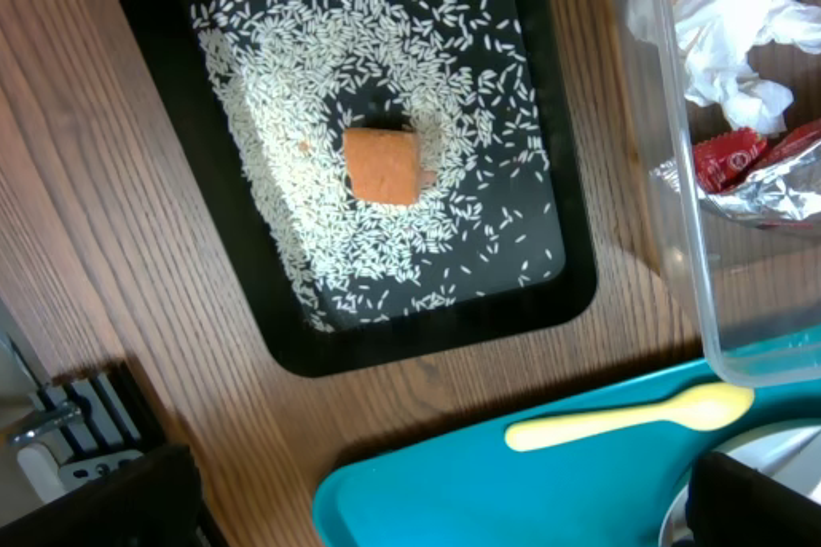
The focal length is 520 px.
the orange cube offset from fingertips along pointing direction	7.8 inches
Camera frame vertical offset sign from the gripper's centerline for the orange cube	Up
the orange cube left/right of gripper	Left
